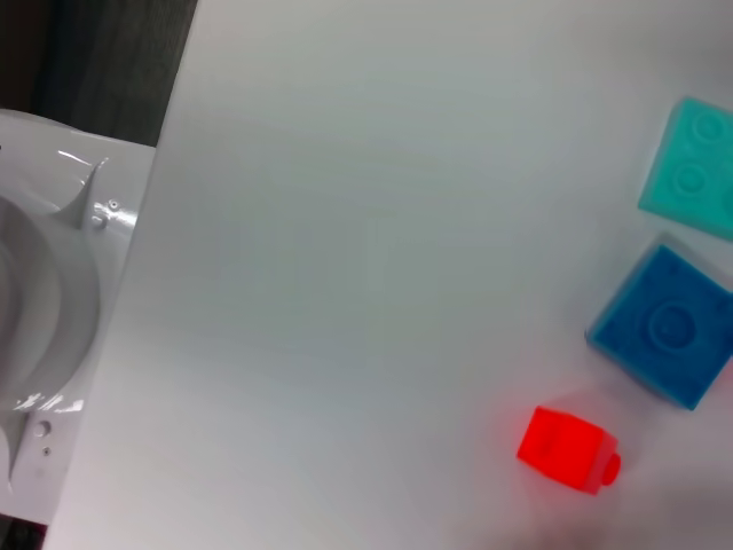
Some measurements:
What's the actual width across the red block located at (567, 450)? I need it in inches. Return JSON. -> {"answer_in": 0.6}
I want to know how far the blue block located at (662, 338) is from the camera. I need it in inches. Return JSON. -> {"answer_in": 7.3}
